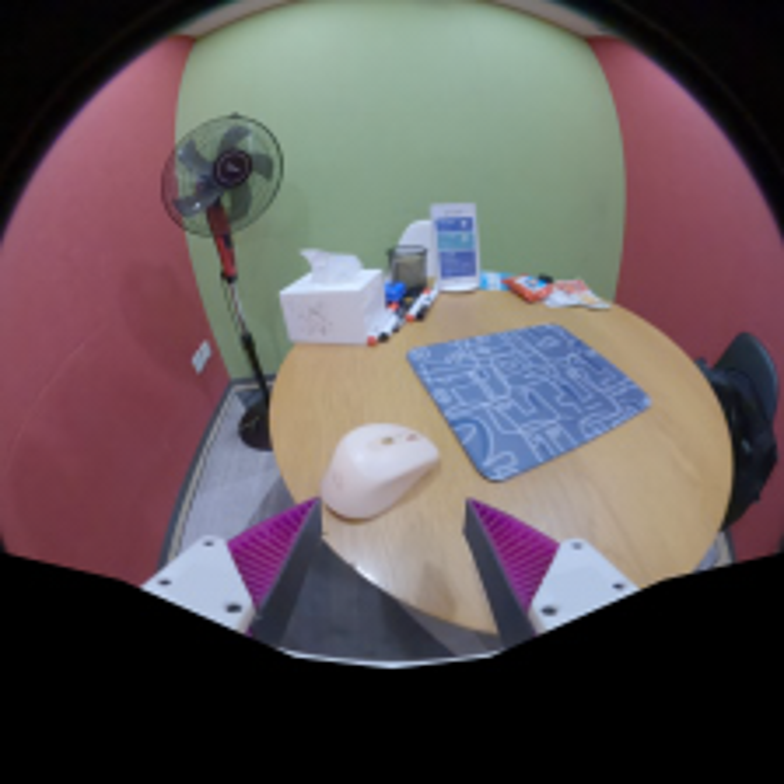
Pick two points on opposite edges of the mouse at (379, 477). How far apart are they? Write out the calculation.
True size ~ 7.2 cm
Edges: (341, 439), (400, 498)
Size in the image = sqrt((400 - 341)**2 + (498 - 439)**2) = 83 px
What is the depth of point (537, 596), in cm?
6.8
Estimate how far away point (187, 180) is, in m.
0.572
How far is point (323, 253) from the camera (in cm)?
42.9
